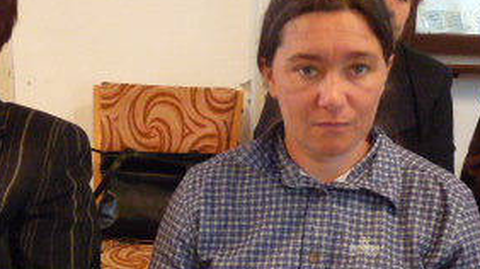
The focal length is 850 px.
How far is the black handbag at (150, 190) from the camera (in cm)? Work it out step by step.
Edges: (98, 153), (212, 154)
Physical size ≈ 31.1 cm
Size in the image = √((212 − 98)² + (154 − 153)²) = 114 px
Distance = focal length × physical size ÷ size in the image = 850 × 31.1 ÷ 114 = 231.9 cm
